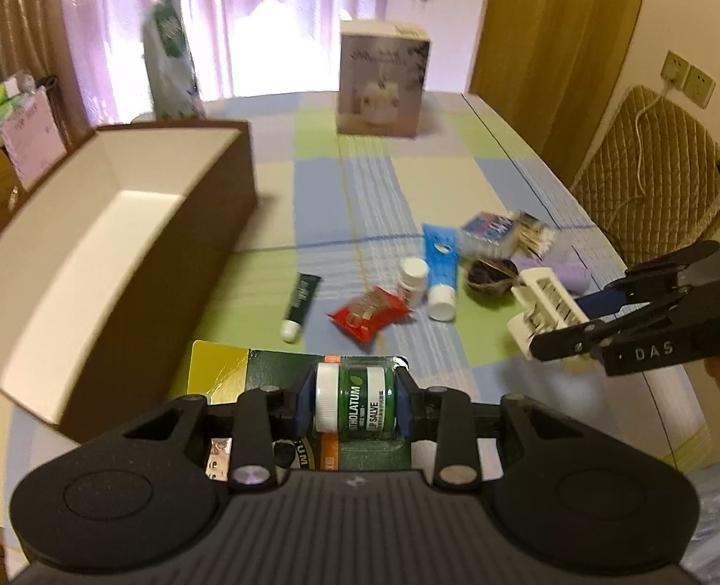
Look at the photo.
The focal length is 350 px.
The cotton swab bag at x=535, y=232 lies at roughly 39.4 cm from the camera.
The green lip salve pack at x=355, y=403 appears at a camera distance of 13.2 cm.
Of the pair the printed carton at x=384, y=78 and the chair at x=647, y=175, the one farther out is the chair.
Between the chair at x=647, y=175 and the printed carton at x=384, y=78, the distance is 73.4 cm.
The red packet at x=368, y=313 lies at roughly 31.2 cm from the camera.
The z-distance from the camera to the dark green tube at x=300, y=299 is 34.1 cm.
Along the camera's viewing axis, the blue tube at x=441, y=275 is 35.0 cm out.
The camera sees the small white bottle at x=413, y=279 at a depth of 32.2 cm.
